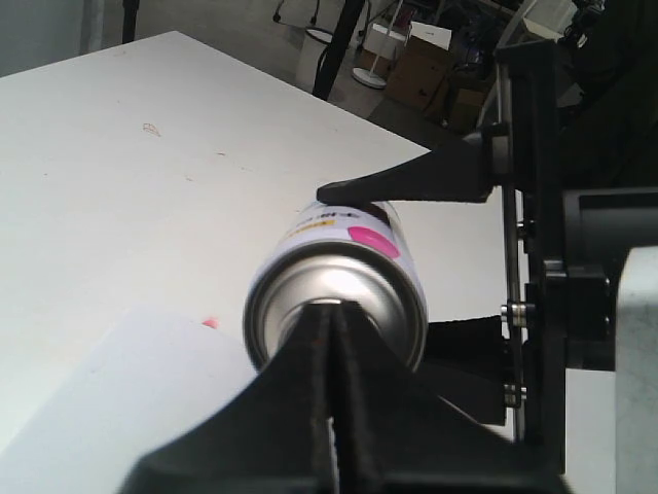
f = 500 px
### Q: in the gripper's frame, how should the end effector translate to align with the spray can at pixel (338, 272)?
right by 0.001 m; up by 0.011 m

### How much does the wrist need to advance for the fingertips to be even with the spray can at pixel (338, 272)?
approximately 0.024 m

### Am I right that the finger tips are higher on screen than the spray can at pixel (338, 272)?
no

